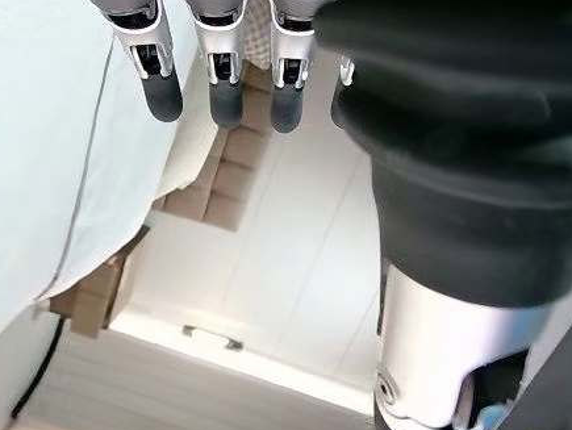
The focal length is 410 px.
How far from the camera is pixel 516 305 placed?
0.066m

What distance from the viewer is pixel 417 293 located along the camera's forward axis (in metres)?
0.071

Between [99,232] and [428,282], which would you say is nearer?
[428,282]

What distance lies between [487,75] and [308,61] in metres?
0.119

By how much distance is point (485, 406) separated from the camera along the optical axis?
0.262 feet

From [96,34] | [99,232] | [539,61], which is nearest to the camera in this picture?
[539,61]

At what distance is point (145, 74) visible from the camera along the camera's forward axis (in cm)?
15.0

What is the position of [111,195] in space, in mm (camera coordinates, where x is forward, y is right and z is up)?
(1019, -445, 51)

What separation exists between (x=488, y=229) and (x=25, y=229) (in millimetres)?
804

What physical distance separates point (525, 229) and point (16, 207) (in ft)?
2.455

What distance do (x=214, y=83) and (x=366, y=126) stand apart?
0.119 metres

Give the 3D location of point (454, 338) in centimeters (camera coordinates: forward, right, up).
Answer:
(7.1, 2.8, -2.0)

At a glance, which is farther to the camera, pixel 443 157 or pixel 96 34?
pixel 96 34

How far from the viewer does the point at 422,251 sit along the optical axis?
0.066 meters

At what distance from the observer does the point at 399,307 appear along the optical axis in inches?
2.98

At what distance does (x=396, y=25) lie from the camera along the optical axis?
0.173 ft

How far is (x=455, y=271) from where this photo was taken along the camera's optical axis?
2.54 inches

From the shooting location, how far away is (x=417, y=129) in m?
0.059

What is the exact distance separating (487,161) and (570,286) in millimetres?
30

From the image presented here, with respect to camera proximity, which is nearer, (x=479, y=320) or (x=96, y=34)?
(x=479, y=320)

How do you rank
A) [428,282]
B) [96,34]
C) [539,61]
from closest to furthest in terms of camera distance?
[539,61] < [428,282] < [96,34]

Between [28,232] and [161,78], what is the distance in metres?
0.703

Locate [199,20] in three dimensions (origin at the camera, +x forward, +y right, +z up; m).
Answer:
(0.135, -0.029, 0.065)
